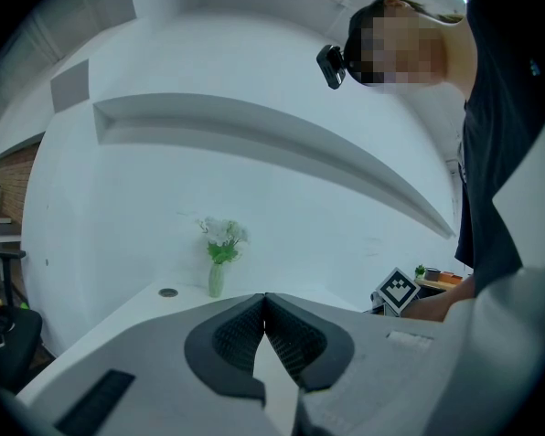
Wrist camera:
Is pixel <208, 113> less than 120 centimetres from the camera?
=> Yes.
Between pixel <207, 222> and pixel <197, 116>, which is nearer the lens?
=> Pixel <207, 222>.
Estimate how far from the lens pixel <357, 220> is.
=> ~76.4 centimetres.
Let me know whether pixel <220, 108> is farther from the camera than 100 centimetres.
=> No.
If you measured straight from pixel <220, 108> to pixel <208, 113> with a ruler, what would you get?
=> ~7.3 centimetres.
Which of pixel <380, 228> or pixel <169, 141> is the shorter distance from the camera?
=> Pixel <169, 141>.
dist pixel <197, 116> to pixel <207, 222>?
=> ~52.8 centimetres.
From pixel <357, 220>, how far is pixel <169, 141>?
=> ~107.9 centimetres.
